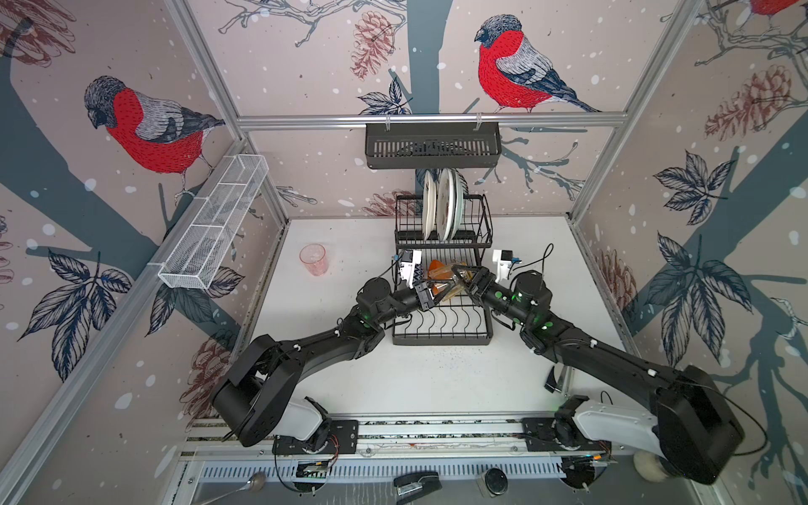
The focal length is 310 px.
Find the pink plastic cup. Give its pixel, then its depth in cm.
(315, 257), 102.1 cm
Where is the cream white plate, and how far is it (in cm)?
(429, 192), 76.2 cm
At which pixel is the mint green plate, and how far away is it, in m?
(453, 187), 0.768 m
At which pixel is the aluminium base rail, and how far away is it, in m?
(471, 444), 0.738 m
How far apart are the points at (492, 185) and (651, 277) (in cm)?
57.8
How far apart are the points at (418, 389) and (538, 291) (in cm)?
44.6
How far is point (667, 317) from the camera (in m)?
0.81
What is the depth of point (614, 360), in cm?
50.6
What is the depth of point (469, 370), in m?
0.85
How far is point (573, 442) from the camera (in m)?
0.66
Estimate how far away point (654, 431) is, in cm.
46.5
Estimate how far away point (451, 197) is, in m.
0.76
